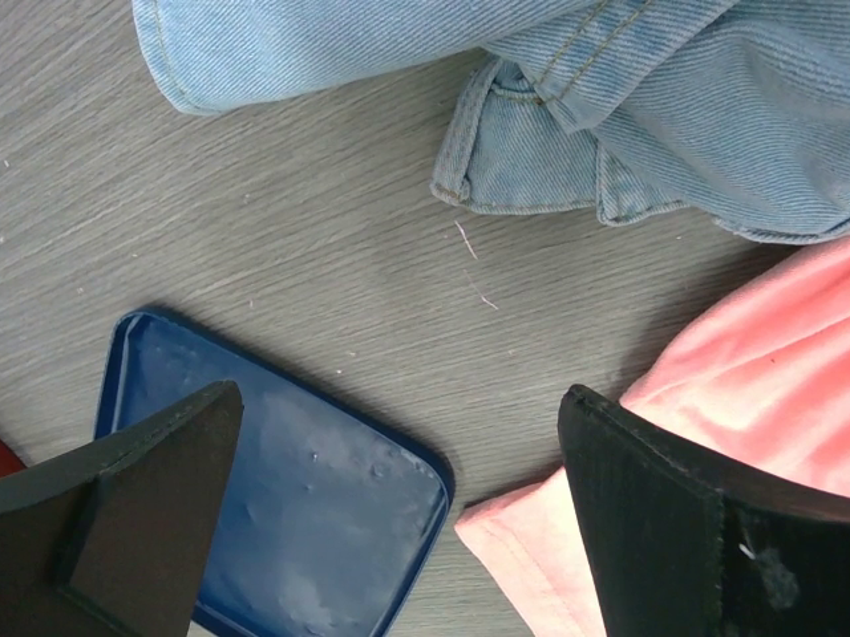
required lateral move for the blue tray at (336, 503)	Left
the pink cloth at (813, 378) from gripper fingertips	147 millimeters
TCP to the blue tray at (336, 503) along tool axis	33 millimeters
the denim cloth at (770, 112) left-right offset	Right 82 millimeters
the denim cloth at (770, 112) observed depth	123 millimeters
